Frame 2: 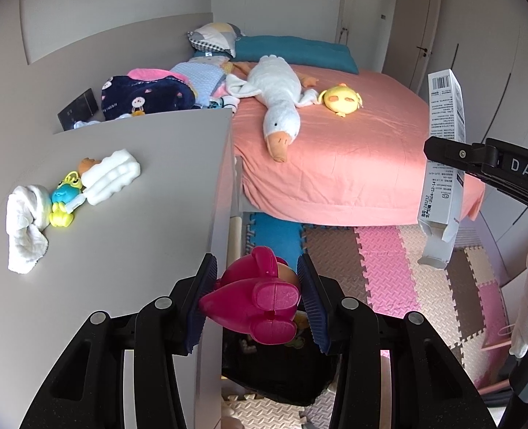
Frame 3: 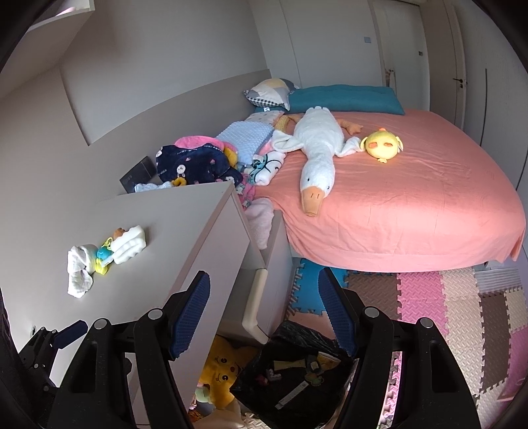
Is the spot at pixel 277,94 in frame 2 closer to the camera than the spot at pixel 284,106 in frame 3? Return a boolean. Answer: true
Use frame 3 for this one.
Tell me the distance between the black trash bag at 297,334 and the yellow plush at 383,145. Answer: 917 millimeters
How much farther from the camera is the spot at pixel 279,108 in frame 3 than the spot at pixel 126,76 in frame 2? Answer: 1099 millimeters
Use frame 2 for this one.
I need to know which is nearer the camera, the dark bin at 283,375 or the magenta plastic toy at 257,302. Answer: the magenta plastic toy
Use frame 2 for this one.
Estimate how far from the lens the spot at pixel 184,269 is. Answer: 192 millimeters
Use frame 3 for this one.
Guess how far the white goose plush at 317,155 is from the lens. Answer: 806 millimeters
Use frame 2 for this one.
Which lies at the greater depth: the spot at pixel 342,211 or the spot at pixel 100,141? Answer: the spot at pixel 342,211
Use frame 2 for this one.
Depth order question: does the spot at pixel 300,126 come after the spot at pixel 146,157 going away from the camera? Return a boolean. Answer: true
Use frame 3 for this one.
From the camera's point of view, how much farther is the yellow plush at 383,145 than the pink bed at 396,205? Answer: 149 millimeters
